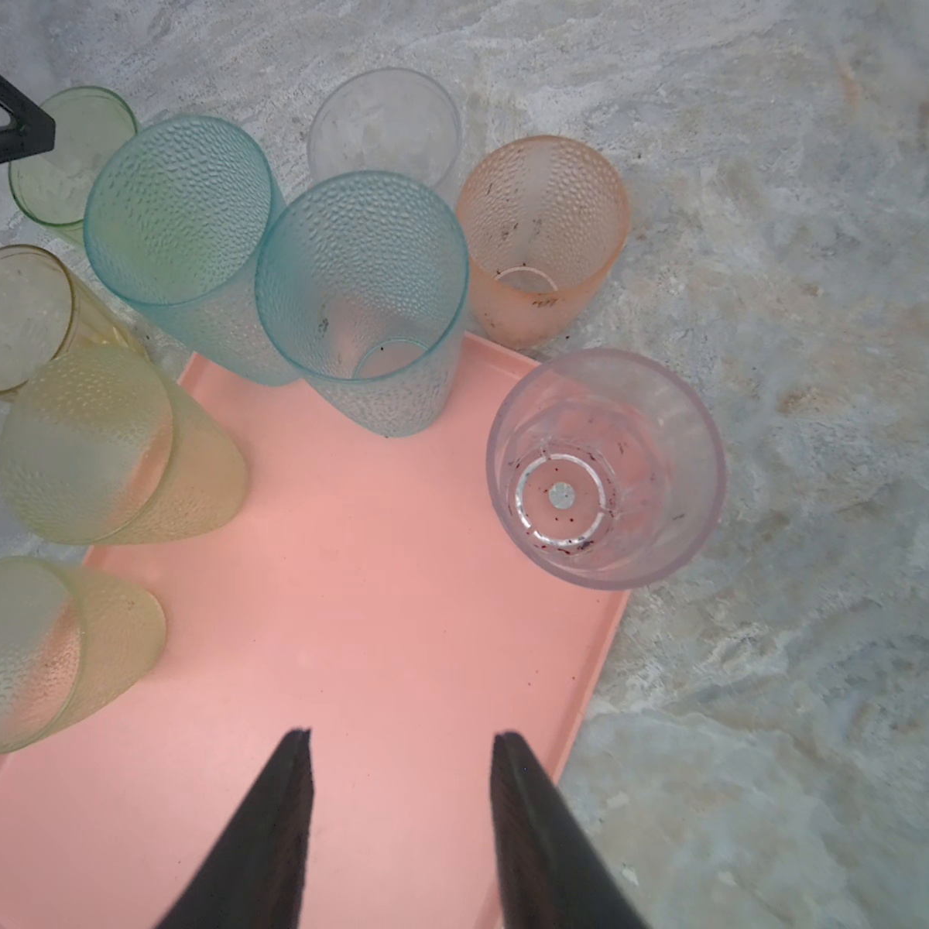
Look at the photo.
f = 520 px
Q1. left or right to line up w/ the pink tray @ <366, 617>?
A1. Left

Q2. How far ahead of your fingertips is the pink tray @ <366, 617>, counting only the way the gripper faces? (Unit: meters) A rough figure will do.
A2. 0.15 m

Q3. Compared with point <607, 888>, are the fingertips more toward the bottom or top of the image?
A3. Top

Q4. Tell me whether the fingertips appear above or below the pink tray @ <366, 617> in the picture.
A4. Below

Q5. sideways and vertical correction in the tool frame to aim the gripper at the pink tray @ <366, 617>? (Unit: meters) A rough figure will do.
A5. Left: 0.02 m, then down: 0.11 m

